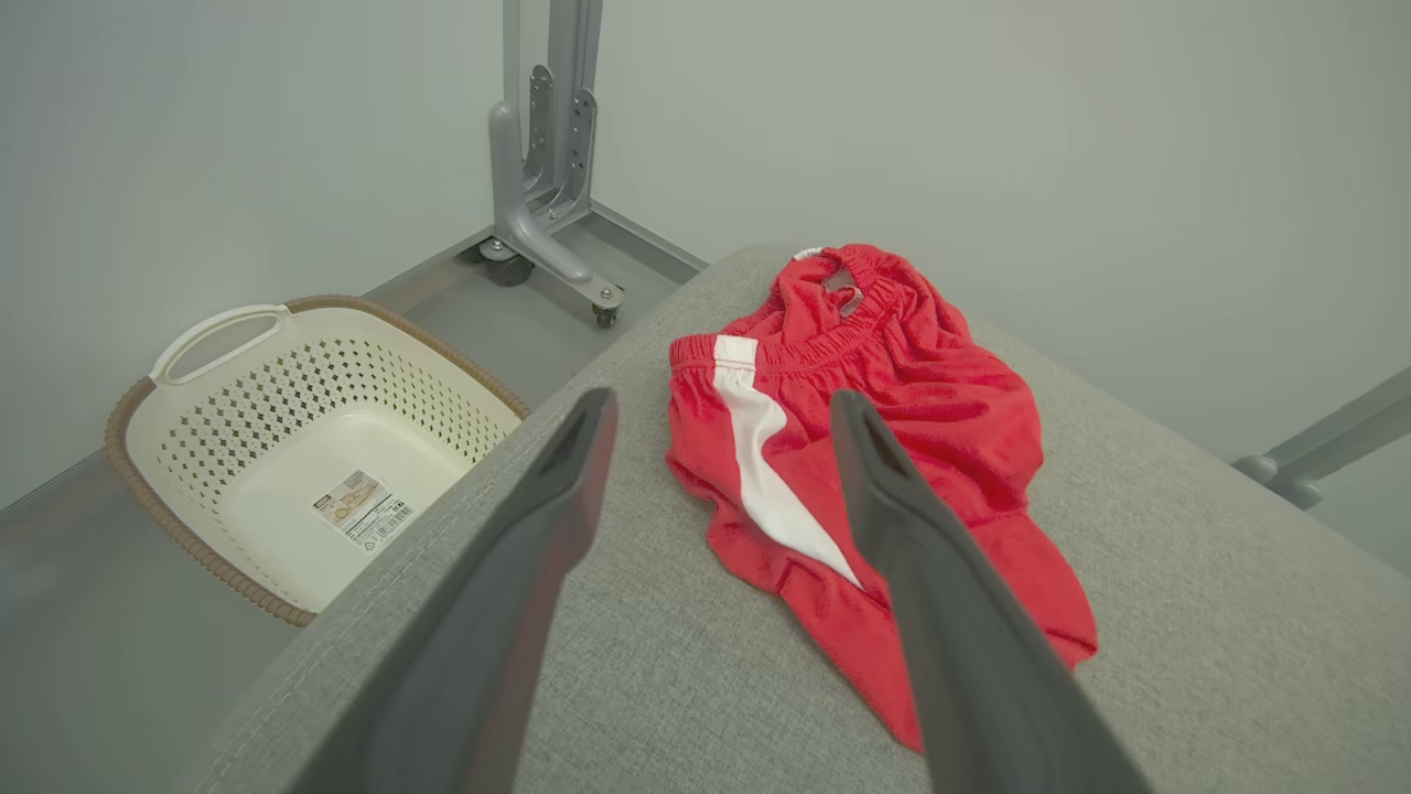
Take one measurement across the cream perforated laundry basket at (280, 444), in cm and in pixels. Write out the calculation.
Real size ≈ 25.8 cm
Opposite edges: (177, 542), (410, 323)
Size in the image = √((410 − 177)² + (542 − 323)²) = 320 px
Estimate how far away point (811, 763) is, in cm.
18.2
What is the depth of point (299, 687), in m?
0.176
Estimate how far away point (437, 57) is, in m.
0.531
